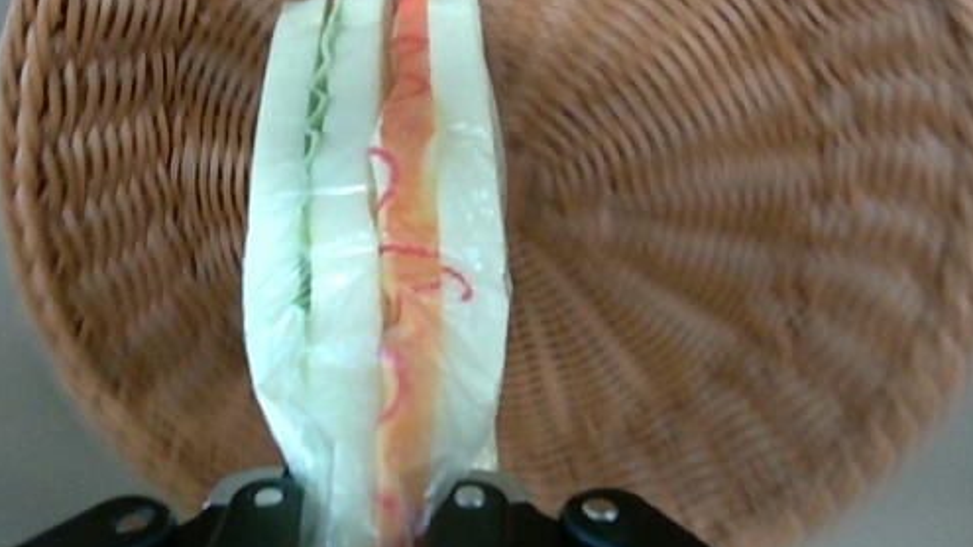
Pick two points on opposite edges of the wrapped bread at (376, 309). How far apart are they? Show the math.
Actual size ≈ 4.6 cm
Opposite edges: (245, 316), (510, 302)
Apparent size = √((510 − 245)² + (316 − 302)²) = 265 px
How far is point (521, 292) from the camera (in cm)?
27.1
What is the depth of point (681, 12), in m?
0.235
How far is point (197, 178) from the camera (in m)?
0.264
